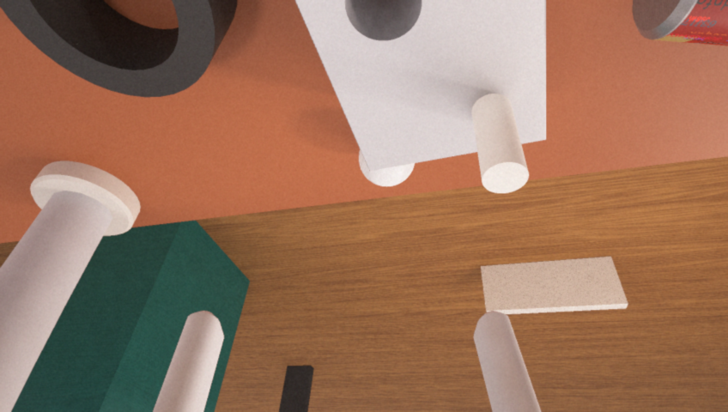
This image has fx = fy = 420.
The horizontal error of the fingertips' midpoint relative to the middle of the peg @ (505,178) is 71 mm.
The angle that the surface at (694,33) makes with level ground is 33 deg.
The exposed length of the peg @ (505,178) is 50 mm.
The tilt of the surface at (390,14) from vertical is 0 deg.
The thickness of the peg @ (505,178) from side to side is 20 mm.
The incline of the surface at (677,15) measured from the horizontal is 47 deg.
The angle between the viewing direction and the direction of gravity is 50 deg.
